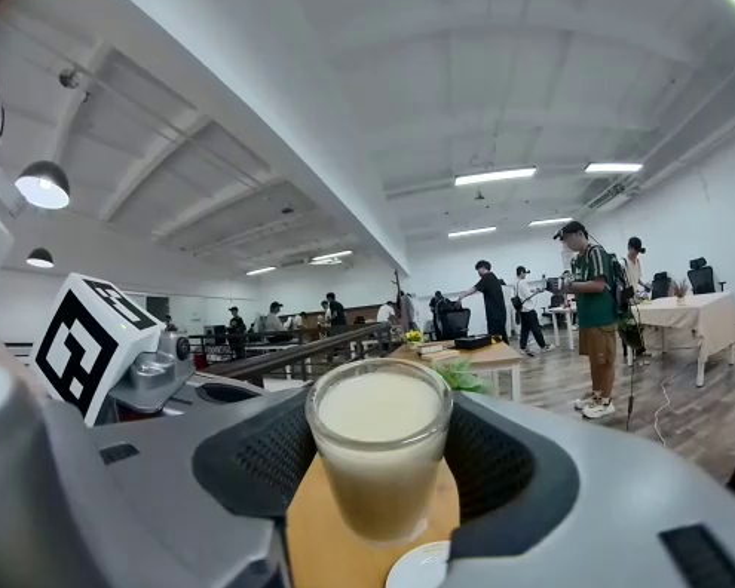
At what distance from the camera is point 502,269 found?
5307mm

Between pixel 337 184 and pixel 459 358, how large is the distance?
1.745 metres

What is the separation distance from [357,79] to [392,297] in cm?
448.2

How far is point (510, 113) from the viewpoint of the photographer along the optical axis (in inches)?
86.88

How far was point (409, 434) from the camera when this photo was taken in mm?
70

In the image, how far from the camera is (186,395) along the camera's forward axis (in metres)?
0.118

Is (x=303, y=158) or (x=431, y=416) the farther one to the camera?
(x=303, y=158)

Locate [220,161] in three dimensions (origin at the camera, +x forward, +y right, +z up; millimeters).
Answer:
(2767, -2236, 1958)

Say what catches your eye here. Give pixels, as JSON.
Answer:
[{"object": "dish", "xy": [420, 579]}, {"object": "clear glass cup", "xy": [379, 455]}]

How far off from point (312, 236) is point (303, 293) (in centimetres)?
149.5

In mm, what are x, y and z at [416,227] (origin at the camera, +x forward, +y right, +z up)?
(5548, 1251, 1707)

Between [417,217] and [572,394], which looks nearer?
[572,394]

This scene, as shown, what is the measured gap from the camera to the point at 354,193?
7.648 feet

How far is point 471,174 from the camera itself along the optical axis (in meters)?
2.705

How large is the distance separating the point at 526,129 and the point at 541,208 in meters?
3.282

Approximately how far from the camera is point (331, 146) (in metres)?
1.868

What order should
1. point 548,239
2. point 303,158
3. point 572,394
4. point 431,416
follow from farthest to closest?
point 548,239
point 572,394
point 303,158
point 431,416

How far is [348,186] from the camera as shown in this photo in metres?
2.171
